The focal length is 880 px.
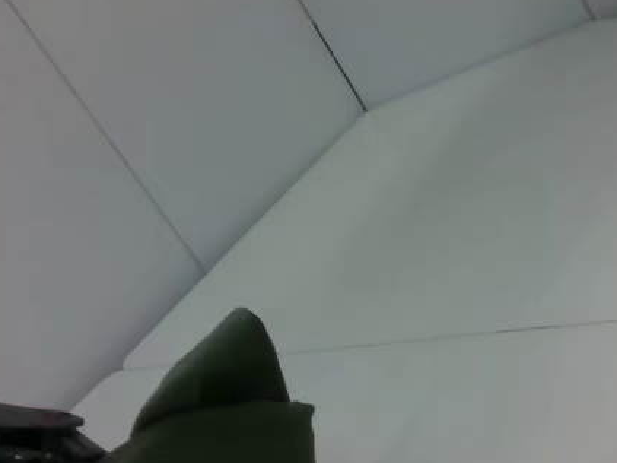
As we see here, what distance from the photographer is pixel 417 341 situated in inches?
26.25

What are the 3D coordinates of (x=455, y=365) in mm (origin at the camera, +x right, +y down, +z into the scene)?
(101, 92, 606)

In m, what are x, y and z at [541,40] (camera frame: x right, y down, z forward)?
(0.292, -0.239, 1.120)

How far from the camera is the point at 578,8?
3.479 ft

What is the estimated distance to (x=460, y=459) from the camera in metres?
0.52

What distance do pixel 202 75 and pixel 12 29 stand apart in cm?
25.7

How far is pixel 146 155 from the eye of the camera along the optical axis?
1123 millimetres

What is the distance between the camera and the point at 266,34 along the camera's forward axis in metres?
1.26

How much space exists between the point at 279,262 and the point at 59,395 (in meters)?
0.30

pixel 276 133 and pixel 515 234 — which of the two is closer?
pixel 515 234

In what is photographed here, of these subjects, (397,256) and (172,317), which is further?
(172,317)

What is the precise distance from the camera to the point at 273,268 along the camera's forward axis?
1009 mm

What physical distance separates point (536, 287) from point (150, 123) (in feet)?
2.10

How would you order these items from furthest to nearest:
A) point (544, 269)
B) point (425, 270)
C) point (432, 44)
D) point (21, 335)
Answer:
point (432, 44), point (21, 335), point (425, 270), point (544, 269)

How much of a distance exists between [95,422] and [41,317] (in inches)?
6.24

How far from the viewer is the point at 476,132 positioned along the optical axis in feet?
3.27

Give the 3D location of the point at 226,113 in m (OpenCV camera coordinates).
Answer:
(-0.111, -0.161, 1.206)

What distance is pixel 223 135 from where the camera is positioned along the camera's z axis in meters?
1.20

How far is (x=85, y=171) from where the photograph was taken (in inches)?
41.99

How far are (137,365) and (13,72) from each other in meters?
0.37

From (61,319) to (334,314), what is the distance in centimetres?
39.0

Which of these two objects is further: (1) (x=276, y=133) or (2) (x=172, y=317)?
(1) (x=276, y=133)

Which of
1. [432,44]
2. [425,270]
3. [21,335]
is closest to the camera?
[425,270]
